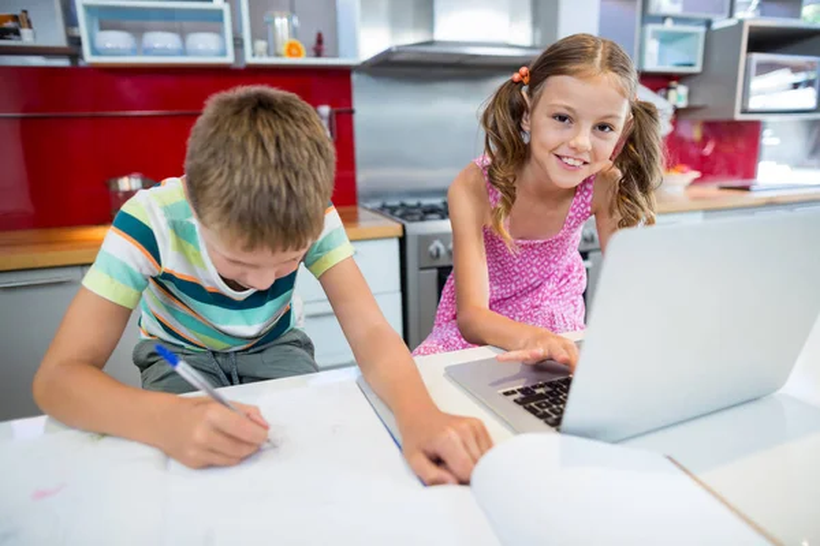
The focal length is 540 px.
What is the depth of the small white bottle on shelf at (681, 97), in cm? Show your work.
Edges: (682, 84), (681, 108)
True size: about 11.7 cm
Size in the image = sqrt((682 - 681)^2 + (108 - 84)^2) = 24 px
Depth = focal length * true size / size in the image = 540 * 11.7 / 24 = 263.2 cm
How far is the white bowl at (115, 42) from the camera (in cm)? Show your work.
Edges: (94, 43), (136, 43)
True size: about 13.6 cm
Size in the image = 136 - 94 = 42 px
Depth = focal length * true size / size in the image = 540 * 13.6 / 42 = 174.9 cm
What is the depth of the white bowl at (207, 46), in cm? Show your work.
Edges: (184, 45), (224, 45)
True size: about 13.4 cm
Size in the image = 224 - 184 = 40 px
Depth = focal length * true size / size in the image = 540 * 13.4 / 40 = 180.9 cm
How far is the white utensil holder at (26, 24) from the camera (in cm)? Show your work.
Edges: (24, 9), (28, 43)
True size: about 10.6 cm
Size in the image = sqrt((28 - 24)^2 + (43 - 9)^2) = 34 px
Depth = focal length * true size / size in the image = 540 * 10.6 / 34 = 168.4 cm
